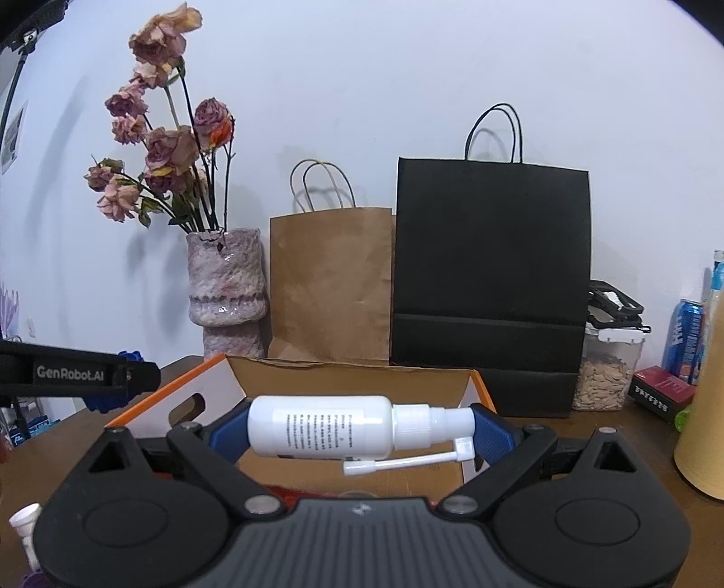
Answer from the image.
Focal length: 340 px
Q1. The spot at 92,334 — depth (inches)?
A1. 31.0 inches

Q2. What's the distance from my viewpoint to the white spray bottle located at 321,428 (inches)?
A2. 4.5 inches

Q3. Compute the depth of the spot at 473,359 in camera coordinates. Report lengths in inches.
A3. 16.2 inches

Q4. What's the distance from my viewpoint to the spot at 200,180 (inches)?
A4. 17.6 inches

Q5. camera to the spot at 604,243 distance pls
Report lengths in inches.
A5. 16.9 inches

